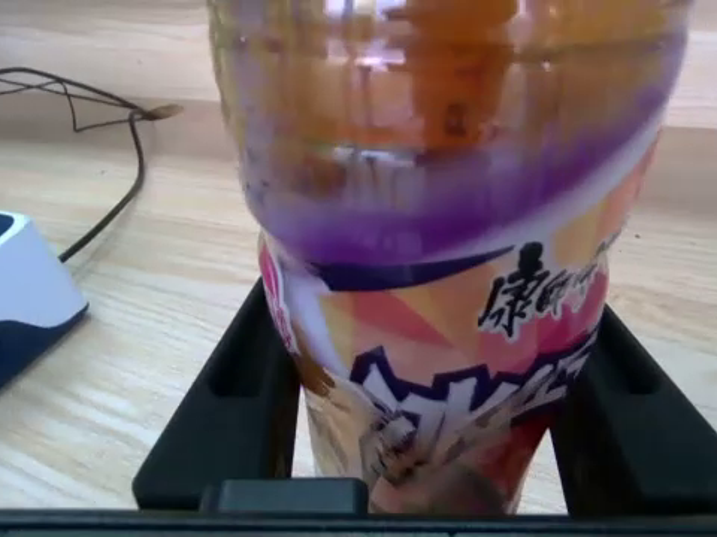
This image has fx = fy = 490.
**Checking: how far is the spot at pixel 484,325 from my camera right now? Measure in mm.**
Close to 66 millimeters.

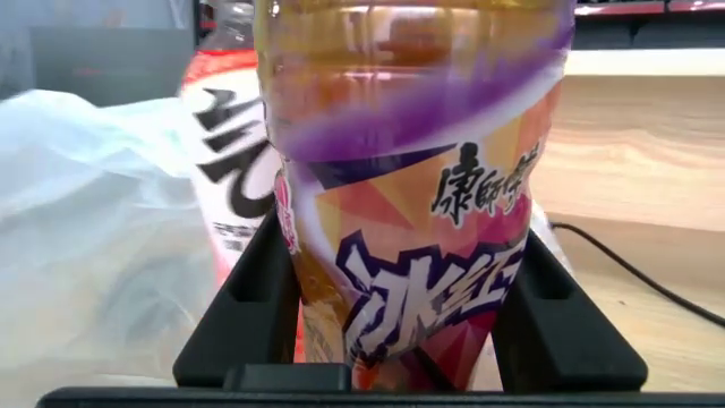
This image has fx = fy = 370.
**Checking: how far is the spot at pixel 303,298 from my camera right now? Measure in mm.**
Close to 94 millimeters.

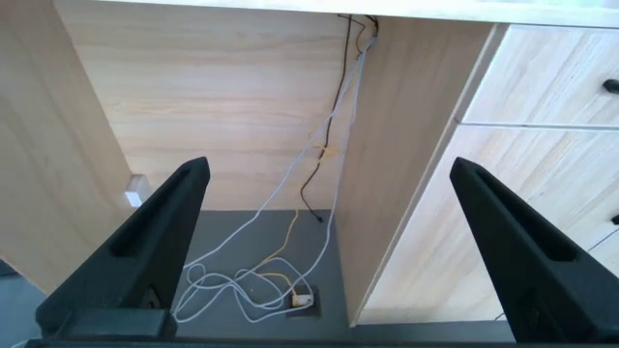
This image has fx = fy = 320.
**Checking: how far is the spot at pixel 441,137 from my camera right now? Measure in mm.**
Close to 481 millimeters.

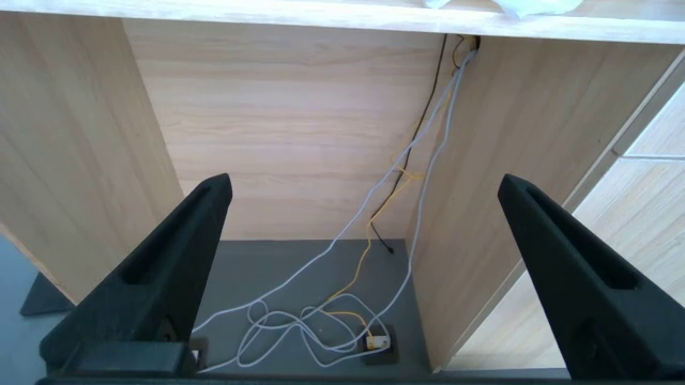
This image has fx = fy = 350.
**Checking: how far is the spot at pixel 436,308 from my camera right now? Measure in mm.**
Close to 1019 millimeters.

